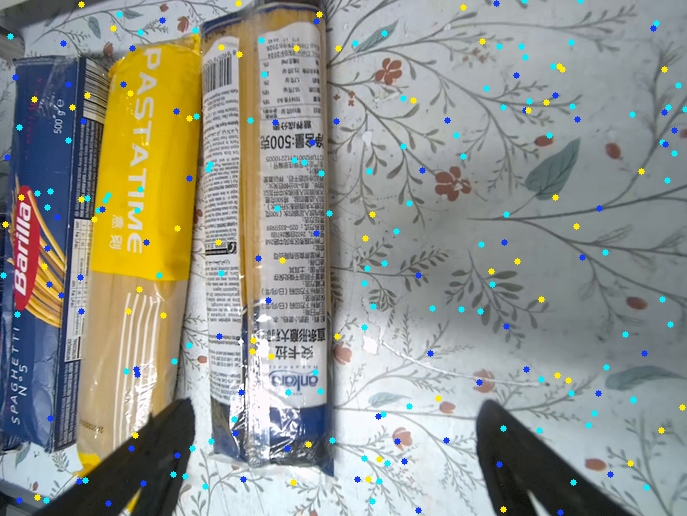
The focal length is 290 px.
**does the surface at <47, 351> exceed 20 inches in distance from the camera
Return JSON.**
{"answer": false}

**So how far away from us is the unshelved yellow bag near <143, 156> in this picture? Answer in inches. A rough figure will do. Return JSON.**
{"answer_in": 7}

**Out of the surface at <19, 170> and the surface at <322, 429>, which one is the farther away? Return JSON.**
{"answer": "surface at <19, 170>"}

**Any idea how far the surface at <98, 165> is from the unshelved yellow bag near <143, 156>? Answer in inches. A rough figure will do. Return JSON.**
{"answer_in": 2}

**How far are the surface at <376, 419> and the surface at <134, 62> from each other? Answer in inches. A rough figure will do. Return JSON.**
{"answer_in": 11}

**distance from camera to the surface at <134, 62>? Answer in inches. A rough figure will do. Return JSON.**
{"answer_in": 8}

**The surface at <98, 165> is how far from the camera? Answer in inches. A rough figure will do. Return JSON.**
{"answer_in": 8}

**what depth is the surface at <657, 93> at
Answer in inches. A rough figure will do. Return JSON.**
{"answer_in": 6}

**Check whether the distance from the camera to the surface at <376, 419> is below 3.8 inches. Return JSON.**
{"answer": false}

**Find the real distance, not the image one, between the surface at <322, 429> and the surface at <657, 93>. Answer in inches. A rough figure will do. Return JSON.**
{"answer_in": 9}

